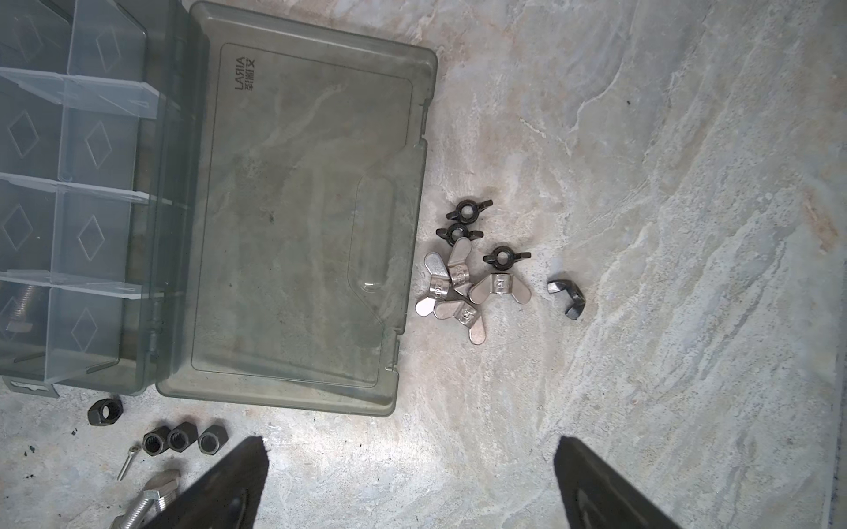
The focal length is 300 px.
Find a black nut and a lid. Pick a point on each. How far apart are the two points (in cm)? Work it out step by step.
Black nut: pixel (104, 414), depth ≈ 28.2 cm
Lid: pixel (310, 175), depth ≈ 27.2 cm
Difference across the image ≈ 28.9 cm
Depth difference = 28.2 - 27.2 = 1.0 cm
Distance = √(difference across the image² + depth difference²) = √(28.9² + 1.0²) = 28.9 cm
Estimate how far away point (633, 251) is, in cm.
26.4
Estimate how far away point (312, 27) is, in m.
0.265
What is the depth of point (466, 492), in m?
0.278
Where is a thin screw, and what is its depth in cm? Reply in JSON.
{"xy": [133, 448], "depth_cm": 28.6}
